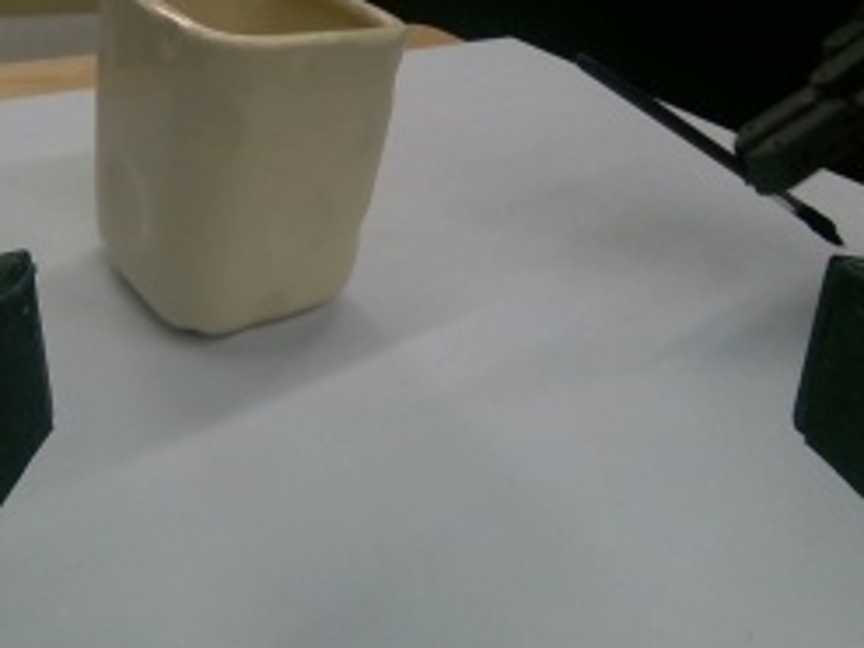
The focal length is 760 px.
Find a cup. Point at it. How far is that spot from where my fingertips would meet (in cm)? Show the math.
Where the fingertips would meet: at (410, 283), depth ≈ 11.2 cm
Cup: at (246, 54), depth ≈ 20.8 cm
Forward = object depth - fingertip depth = 20.8 - 11.2 = 9.6 cm
Right of the fingertips ≈ -3.6 cm
Down from the fingertips ≈ -6.1 cm
Total distance = √(forward² + right² + down²) = √(9.6² + (-3.6)² + (-6.1)²) = 11.9 cm
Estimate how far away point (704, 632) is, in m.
0.207
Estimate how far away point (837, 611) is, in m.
0.222
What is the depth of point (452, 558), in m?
0.213
